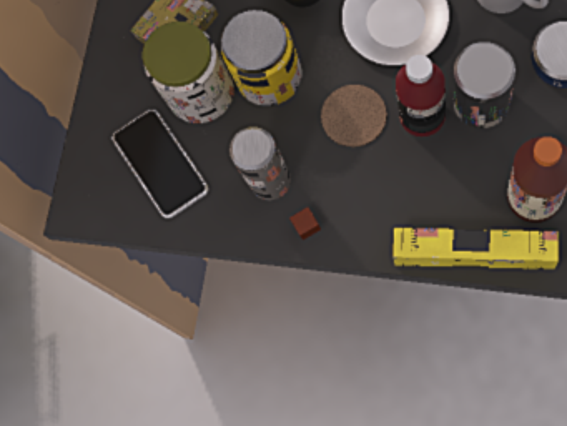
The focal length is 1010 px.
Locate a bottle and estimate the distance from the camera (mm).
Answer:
[421,97], 1189 mm

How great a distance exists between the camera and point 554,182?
1.118 meters

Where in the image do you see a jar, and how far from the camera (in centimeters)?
(188,72), 123.0 centimeters

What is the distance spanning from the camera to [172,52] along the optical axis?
1241 mm

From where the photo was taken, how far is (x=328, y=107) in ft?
4.362

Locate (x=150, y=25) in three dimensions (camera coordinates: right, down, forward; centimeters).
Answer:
(-17.5, -24.9, 137.4)

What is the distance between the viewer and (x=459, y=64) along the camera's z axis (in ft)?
3.952

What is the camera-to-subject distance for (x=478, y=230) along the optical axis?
1212 mm

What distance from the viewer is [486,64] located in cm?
119.9

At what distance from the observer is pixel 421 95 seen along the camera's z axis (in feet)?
3.895

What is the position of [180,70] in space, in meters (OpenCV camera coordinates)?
(-0.122, -0.170, 1.233)

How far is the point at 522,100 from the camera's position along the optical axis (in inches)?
50.97
